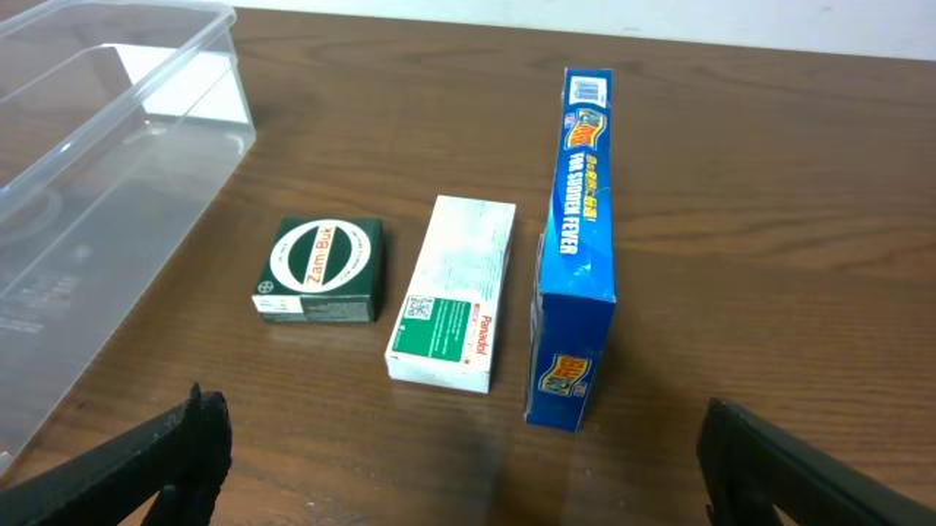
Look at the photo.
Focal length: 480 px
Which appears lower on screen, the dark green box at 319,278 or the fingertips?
The fingertips
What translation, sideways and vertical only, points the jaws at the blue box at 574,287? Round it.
3 cm to the right, then 0 cm up
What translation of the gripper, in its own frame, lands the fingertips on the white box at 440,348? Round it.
1 cm to the left, then 6 cm down, then 12 cm forward
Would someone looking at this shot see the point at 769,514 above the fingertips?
No
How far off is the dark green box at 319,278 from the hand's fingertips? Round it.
Approximately 18 cm
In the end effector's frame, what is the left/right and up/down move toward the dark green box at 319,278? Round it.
8 cm to the left, then 4 cm down
